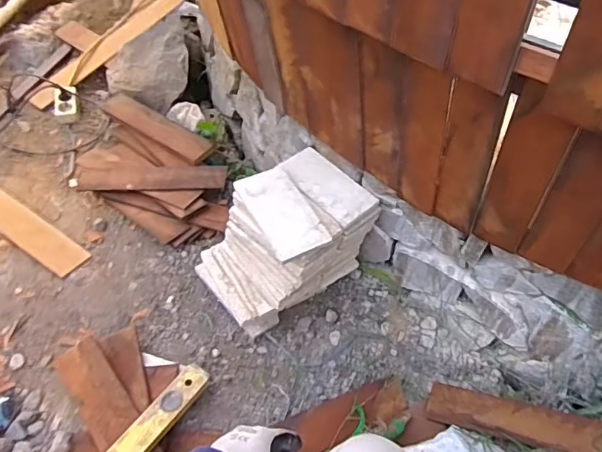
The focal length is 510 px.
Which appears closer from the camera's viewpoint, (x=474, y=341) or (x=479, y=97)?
(x=479, y=97)

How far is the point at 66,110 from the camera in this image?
1555 mm

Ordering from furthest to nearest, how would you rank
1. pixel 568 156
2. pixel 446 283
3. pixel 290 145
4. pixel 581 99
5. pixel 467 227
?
pixel 290 145
pixel 446 283
pixel 467 227
pixel 568 156
pixel 581 99

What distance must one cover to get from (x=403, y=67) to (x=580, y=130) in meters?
0.25

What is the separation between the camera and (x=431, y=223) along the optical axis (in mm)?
938

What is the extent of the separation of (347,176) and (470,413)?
1.665 feet

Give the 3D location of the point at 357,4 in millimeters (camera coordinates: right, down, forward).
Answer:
(75, -285, 632)

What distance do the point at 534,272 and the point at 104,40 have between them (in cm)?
151.9

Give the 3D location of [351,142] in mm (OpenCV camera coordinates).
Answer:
(98, -157, 929)

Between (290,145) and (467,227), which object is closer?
(467,227)

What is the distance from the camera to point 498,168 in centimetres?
70.4

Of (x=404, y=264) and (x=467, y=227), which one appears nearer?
(x=467, y=227)

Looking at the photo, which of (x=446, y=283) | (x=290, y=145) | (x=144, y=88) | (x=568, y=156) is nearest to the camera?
(x=568, y=156)

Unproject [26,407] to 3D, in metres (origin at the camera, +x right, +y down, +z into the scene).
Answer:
(-0.499, 0.331, 1.033)

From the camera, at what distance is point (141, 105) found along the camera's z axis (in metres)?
1.45

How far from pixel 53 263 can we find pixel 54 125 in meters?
0.51

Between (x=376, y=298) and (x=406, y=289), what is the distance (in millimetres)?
68

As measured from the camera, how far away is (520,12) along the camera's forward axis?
490mm

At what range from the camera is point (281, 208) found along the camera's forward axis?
0.95m

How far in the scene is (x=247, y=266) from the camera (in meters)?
1.08

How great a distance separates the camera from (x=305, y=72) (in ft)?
2.96

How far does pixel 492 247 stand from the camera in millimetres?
876

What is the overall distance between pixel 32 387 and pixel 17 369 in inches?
2.39
